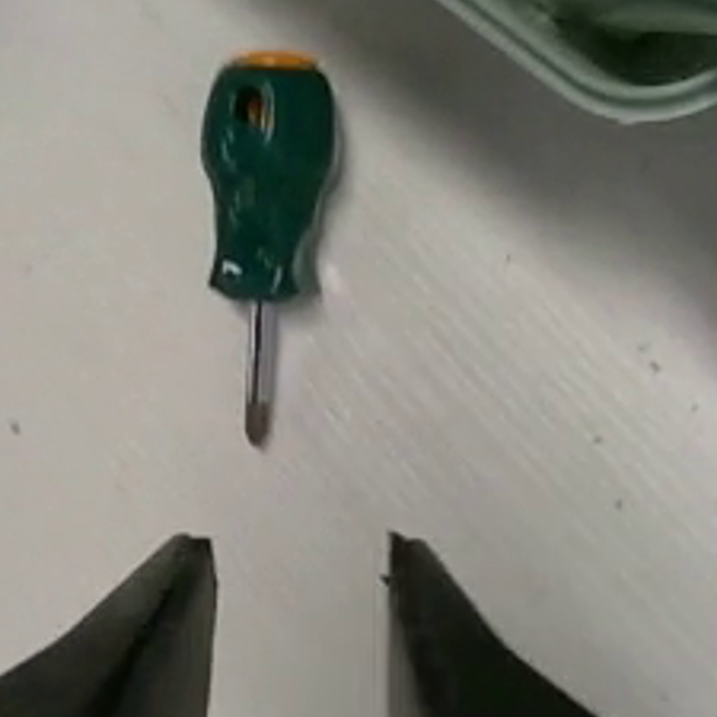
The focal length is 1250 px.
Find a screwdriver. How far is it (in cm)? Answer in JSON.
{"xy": [269, 122], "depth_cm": 30.3}
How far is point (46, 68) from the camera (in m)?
0.348
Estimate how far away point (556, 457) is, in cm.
31.4
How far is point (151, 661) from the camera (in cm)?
10.4
